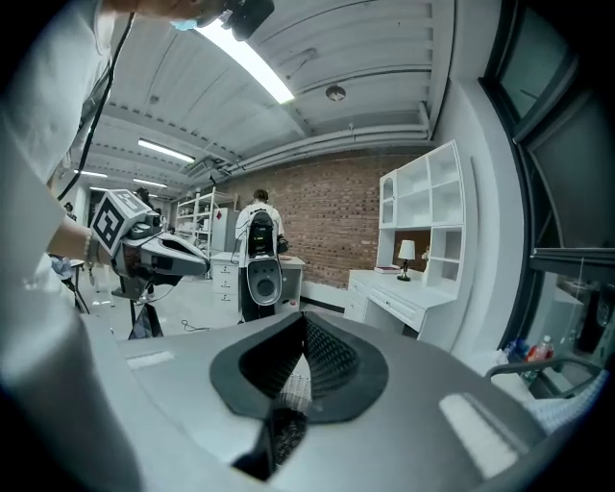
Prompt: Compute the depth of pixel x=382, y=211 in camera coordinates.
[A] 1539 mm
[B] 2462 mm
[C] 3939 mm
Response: A

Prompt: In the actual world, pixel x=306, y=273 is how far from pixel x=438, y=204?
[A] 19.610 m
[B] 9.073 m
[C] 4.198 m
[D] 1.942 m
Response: D

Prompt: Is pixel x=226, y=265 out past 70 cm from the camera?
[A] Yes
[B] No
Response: A

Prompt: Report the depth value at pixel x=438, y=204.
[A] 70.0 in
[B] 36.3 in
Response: B

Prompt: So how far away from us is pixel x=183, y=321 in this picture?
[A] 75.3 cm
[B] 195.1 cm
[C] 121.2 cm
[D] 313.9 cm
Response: C

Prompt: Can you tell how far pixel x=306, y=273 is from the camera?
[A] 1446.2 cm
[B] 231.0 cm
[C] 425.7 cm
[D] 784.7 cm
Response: B

